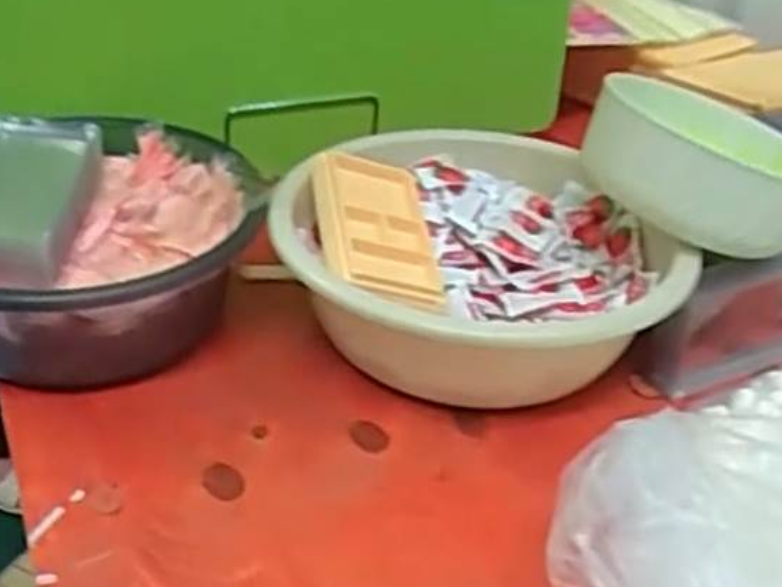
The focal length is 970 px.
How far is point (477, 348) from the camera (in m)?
0.64
